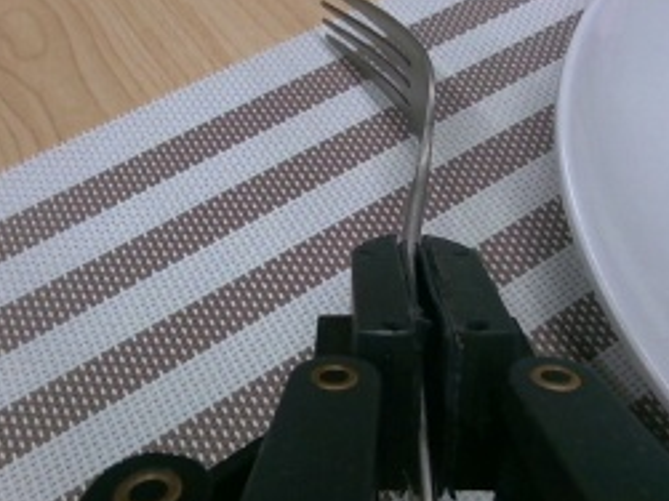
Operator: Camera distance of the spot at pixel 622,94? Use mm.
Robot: 137 millimeters.
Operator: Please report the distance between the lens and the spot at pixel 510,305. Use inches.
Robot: 4.9 inches.
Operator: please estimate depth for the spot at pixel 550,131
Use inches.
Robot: 5.7 inches.
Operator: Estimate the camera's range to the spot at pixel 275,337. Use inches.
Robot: 4.9 inches.
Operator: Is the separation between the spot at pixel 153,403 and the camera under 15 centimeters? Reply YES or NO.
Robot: YES.
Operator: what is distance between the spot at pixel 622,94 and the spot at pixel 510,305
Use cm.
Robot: 6.0 centimeters.
